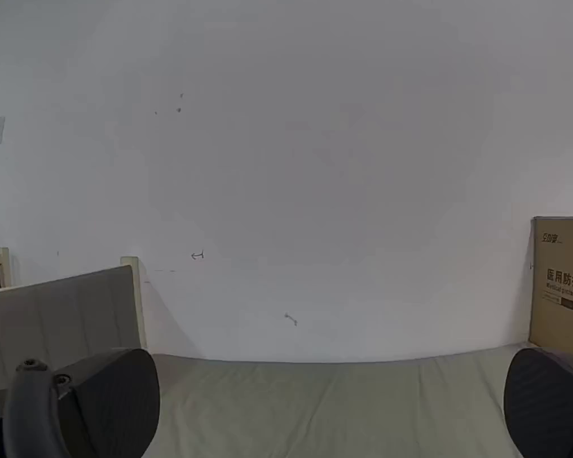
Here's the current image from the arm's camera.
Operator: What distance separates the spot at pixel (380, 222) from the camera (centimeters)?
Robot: 105.3 centimeters
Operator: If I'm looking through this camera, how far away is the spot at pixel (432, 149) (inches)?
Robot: 40.1 inches
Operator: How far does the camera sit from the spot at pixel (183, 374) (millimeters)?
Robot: 1003 millimeters
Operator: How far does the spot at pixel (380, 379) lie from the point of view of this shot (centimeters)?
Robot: 91.6 centimeters
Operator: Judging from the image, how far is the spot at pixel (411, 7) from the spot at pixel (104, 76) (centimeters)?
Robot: 134.6 centimeters
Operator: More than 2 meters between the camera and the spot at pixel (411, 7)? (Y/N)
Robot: N
